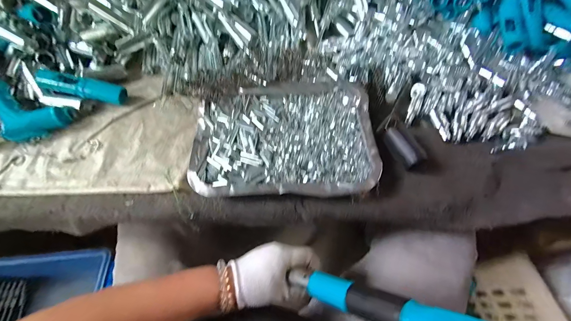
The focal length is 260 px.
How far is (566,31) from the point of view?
1.503 feet

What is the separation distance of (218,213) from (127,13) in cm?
41.0

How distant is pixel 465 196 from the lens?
0.348 meters

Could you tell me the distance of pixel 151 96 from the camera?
44.3 cm

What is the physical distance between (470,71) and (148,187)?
51.7 centimetres

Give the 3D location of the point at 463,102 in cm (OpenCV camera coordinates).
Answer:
(28.4, -9.3, 41.9)

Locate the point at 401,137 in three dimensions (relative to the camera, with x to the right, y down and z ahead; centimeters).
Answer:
(16.3, -3.2, 36.9)

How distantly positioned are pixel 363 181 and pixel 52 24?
0.588 meters

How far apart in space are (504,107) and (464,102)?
0.059 m

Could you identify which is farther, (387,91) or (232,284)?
(387,91)

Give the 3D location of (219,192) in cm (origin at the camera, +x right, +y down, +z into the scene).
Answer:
(-8.5, 4.1, 33.5)

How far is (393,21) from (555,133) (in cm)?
31.5

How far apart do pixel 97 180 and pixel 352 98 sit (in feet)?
1.268

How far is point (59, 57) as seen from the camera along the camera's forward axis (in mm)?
445

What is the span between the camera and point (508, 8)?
0.484 meters

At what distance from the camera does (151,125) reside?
0.413m

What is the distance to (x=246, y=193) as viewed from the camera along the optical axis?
33.2 centimetres

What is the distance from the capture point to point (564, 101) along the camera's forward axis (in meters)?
0.416

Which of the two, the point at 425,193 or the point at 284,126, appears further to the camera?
the point at 284,126

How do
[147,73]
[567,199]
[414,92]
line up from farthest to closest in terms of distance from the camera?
[147,73]
[414,92]
[567,199]

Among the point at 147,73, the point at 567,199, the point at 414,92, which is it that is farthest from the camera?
the point at 147,73

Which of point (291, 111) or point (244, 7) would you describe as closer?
point (291, 111)

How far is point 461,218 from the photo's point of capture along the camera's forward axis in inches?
13.81
